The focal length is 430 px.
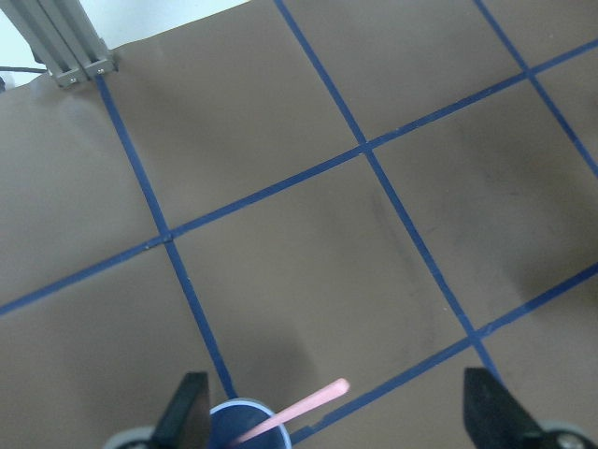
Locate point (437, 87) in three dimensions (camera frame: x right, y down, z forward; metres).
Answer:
(0.167, -0.168, 0.532)

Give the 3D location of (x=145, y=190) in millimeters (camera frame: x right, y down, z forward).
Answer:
(-170, -37, 474)

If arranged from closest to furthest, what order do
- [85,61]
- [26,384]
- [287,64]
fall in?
[26,384] → [85,61] → [287,64]

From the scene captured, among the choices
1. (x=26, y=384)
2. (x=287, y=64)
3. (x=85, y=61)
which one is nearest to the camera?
(x=26, y=384)

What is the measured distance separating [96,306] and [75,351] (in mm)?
46

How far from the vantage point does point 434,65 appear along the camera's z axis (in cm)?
54.0

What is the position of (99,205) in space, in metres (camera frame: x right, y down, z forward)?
(-0.216, -0.021, 0.466)

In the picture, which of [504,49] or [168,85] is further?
[504,49]

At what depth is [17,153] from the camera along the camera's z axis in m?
0.475

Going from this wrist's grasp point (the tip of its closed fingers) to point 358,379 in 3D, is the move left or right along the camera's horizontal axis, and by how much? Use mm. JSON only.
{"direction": "right", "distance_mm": 46}

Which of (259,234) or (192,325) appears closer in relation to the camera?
(192,325)

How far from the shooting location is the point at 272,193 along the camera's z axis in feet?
1.584

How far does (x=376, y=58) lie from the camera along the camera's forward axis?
537 millimetres

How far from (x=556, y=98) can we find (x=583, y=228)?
16.7 centimetres

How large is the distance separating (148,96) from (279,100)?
0.500ft

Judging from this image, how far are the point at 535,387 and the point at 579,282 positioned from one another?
127mm

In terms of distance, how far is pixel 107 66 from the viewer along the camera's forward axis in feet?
1.632

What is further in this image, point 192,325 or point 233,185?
point 233,185

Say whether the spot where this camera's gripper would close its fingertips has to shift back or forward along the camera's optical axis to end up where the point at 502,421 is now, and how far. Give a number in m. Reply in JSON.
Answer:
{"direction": "back", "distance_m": 0.043}

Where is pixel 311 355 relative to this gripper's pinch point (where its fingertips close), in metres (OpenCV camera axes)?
(-0.001, 0.075, 0.280)

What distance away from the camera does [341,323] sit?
450 millimetres

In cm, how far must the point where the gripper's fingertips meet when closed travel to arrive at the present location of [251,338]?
29.3

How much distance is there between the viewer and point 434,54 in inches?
21.40

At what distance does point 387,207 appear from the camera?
487 millimetres

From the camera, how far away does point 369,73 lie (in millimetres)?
531

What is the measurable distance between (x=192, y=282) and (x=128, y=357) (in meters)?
0.095

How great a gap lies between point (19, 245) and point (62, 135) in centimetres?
12.9
